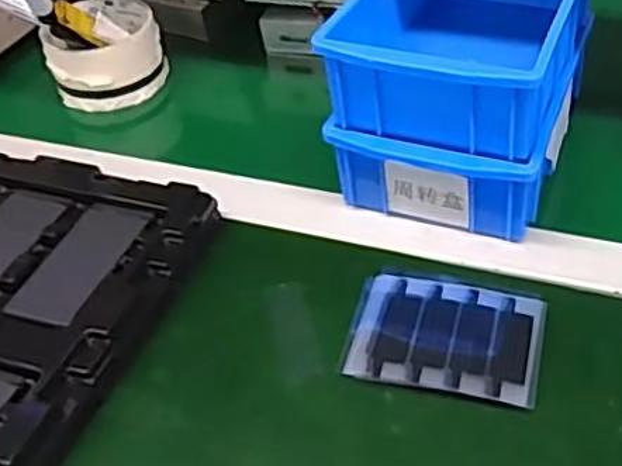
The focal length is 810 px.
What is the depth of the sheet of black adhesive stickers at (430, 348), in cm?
44.0
